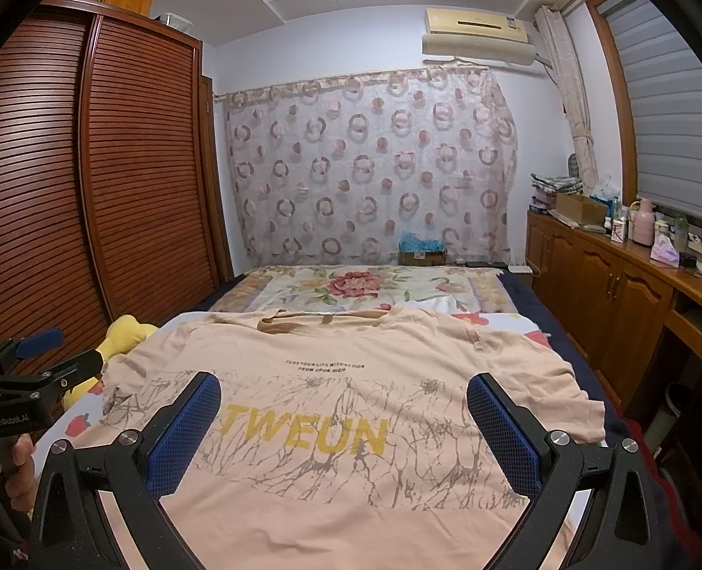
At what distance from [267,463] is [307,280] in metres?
1.244

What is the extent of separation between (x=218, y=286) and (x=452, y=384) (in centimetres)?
135.4

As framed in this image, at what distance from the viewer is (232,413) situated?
0.309m

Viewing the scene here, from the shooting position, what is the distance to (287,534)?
0.548 feet

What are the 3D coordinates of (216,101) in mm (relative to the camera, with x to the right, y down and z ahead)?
(-1077, -1489, 1894)

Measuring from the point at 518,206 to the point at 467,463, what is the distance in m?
2.174

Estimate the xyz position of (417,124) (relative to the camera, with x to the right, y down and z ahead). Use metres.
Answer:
(0.466, -1.124, 1.834)

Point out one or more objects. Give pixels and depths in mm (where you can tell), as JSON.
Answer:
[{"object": "peach T-shirt", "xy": [347, 348], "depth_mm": 425}, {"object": "yellow plush toy", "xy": [122, 335], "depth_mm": 541}, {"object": "cluttered wooden sideboard", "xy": [622, 272]}]

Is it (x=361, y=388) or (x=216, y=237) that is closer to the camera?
(x=361, y=388)

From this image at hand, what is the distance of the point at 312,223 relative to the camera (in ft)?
7.244

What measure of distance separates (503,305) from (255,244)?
191.2 centimetres

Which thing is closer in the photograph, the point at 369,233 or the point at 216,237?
the point at 216,237

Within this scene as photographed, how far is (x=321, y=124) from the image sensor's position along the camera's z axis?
1.919 m

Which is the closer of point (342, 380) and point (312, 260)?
point (342, 380)

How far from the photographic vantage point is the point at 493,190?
1894mm

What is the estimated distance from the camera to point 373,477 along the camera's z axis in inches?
8.80

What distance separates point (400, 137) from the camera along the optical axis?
1893mm

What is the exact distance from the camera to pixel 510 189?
74.08 inches
